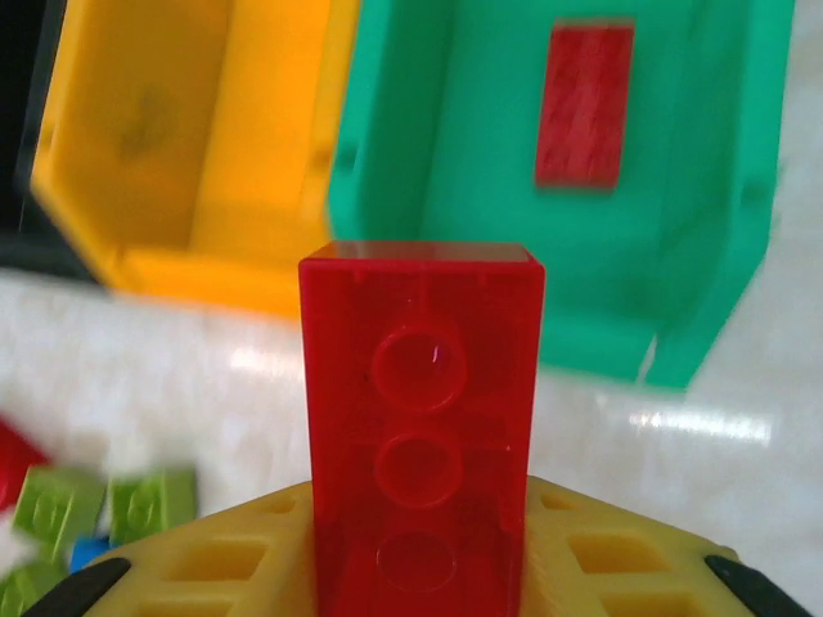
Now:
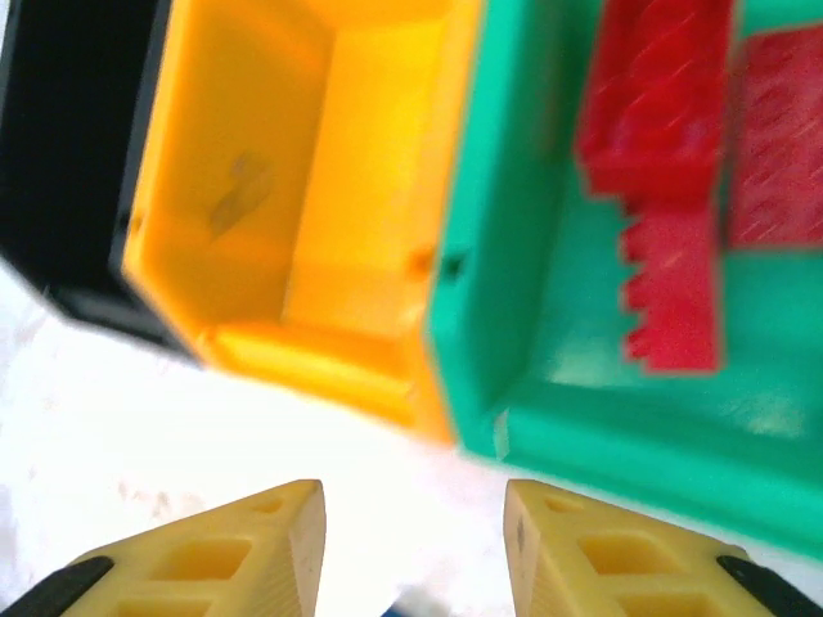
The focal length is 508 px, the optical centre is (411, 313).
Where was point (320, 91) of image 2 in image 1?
[223, 44]
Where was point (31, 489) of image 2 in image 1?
out of view
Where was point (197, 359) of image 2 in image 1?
[105, 285]
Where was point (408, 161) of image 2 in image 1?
[305, 109]
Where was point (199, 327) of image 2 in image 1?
[109, 244]
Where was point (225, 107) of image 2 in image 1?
[134, 41]
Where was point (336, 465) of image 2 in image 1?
[241, 383]
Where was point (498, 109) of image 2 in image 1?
[381, 40]
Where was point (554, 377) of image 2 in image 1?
hidden
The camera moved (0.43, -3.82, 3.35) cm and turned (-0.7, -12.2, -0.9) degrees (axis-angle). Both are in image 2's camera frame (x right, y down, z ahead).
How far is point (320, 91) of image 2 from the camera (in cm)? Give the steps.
Same point in image 1: (223, 44)
Lens distortion: small
Corrected for the turn = (223, 44) rotated by (0.7, 12.2, 0.9) degrees = (342, 48)
Disparity in y = 48 − 91 = -43 px
Pixels from centre = 48 − 313 = -265 px
Depth = (focal length × move down − pixels from centre × move ahead) ÷ disparity = (508 × (-3.82) − (-265) × 3.35) ÷ (-43) = (-1940.56 − (-887.75)) ÷ (-43) = -1052.81 ÷ (-43) = 24.5 cm
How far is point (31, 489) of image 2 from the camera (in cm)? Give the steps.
Same point in image 1: out of view, so can't triangulate
Estimated depth ≈ 33.8 cm
